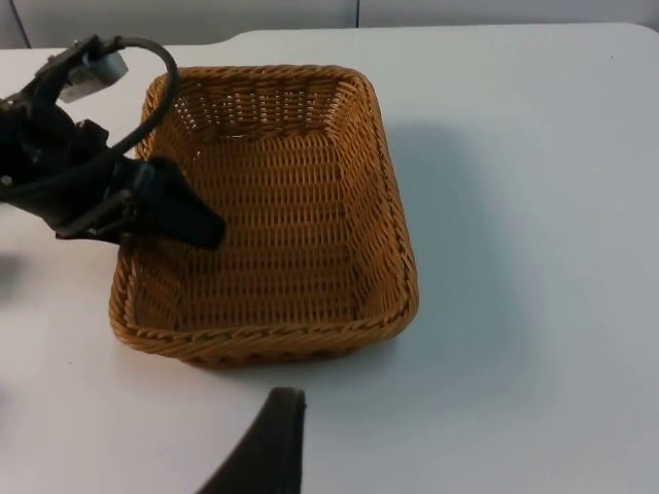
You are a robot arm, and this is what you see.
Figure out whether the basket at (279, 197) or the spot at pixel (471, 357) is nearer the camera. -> The spot at pixel (471, 357).
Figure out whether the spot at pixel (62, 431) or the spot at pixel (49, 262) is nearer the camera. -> The spot at pixel (62, 431).
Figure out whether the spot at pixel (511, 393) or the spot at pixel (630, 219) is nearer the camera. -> The spot at pixel (511, 393).
